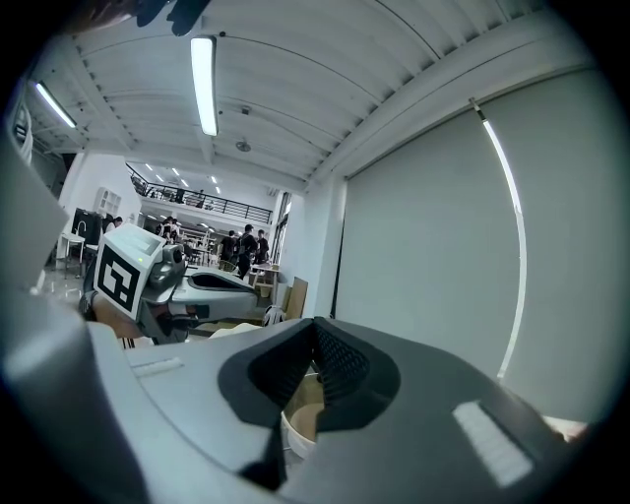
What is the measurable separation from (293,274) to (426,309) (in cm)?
224.3

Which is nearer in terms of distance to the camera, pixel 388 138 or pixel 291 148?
pixel 388 138

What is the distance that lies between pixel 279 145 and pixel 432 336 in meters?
2.77

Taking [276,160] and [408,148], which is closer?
[408,148]

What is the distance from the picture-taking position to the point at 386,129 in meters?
1.18

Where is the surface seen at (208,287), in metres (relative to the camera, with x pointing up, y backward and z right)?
(-0.048, -0.152, -0.128)

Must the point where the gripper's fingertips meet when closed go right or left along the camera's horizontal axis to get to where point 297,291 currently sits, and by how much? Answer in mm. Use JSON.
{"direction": "left", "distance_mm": 283}

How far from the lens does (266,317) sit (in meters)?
2.13

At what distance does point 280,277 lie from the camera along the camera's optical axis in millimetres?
3595

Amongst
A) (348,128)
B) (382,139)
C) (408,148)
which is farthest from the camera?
(348,128)

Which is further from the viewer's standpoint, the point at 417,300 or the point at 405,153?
the point at 405,153

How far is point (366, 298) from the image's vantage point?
4.540 feet

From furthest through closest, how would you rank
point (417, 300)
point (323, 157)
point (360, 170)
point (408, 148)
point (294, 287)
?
1. point (294, 287)
2. point (323, 157)
3. point (360, 170)
4. point (408, 148)
5. point (417, 300)

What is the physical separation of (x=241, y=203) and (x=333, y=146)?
3.62 meters

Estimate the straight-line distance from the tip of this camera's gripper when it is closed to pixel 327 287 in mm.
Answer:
1843

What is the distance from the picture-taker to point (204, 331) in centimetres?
174.2

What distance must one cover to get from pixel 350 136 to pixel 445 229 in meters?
1.55

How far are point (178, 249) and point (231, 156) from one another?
2.88 m

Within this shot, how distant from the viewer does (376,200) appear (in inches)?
58.83

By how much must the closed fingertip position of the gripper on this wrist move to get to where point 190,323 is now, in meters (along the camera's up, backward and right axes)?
(-0.042, -0.036, -0.150)

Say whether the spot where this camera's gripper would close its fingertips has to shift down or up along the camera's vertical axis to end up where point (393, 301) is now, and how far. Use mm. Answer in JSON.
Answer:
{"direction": "down", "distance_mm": 387}

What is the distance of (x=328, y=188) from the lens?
6.997 feet

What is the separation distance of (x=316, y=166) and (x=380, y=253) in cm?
190.8

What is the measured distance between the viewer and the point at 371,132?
4.253 feet

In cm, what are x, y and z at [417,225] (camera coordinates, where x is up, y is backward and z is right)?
(17.3, -102.0, 79.7)

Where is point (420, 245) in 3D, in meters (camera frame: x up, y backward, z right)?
(0.019, -0.974, 0.784)

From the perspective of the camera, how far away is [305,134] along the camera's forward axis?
5.619 ft
